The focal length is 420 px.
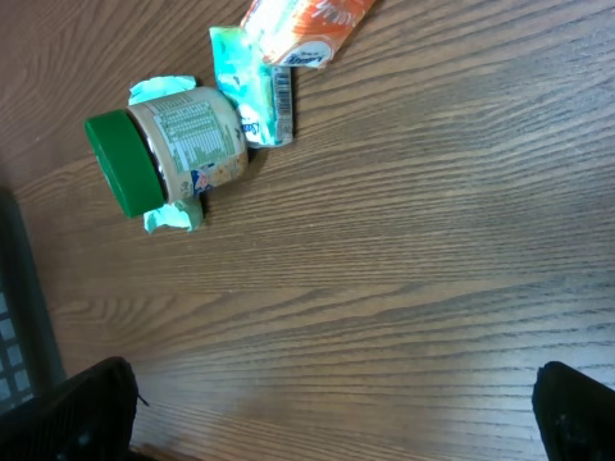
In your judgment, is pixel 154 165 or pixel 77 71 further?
pixel 77 71

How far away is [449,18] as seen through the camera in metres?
0.207

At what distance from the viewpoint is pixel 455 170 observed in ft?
0.727

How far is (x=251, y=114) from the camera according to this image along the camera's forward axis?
268 mm

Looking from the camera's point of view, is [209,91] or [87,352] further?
[87,352]

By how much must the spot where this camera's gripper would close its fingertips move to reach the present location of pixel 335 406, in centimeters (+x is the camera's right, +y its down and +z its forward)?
(1.4, 9.9, 22.0)

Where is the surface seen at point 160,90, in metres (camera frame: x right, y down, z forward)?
(-0.113, -0.109, 0.331)

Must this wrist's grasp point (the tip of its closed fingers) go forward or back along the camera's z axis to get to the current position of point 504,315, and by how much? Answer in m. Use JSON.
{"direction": "forward", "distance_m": 0.127}

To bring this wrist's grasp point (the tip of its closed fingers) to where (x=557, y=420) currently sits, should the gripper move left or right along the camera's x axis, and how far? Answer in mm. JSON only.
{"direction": "right", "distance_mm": 45}

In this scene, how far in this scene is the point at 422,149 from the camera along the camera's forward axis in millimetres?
230

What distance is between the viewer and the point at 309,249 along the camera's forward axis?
297 mm

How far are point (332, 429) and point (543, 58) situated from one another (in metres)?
0.287

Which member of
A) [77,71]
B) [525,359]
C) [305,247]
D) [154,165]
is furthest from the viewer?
[77,71]

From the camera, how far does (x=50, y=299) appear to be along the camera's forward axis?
1.999 feet

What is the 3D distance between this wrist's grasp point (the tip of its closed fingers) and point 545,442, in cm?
4.8

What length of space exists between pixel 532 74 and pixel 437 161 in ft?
0.205

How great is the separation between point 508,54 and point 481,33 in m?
0.017

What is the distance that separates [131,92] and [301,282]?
237 mm

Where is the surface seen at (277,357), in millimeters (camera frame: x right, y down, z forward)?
(-24, 104, 343)

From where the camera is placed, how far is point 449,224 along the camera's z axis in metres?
0.230

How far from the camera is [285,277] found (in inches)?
12.49

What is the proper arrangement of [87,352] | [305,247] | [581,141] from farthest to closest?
[87,352], [305,247], [581,141]

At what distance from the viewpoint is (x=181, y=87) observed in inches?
12.73

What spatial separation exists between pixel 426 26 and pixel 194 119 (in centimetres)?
14.5

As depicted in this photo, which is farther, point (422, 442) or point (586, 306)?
point (422, 442)

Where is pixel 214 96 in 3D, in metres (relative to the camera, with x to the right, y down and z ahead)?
(-0.060, -0.087, 0.274)

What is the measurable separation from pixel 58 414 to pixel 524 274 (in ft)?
0.681
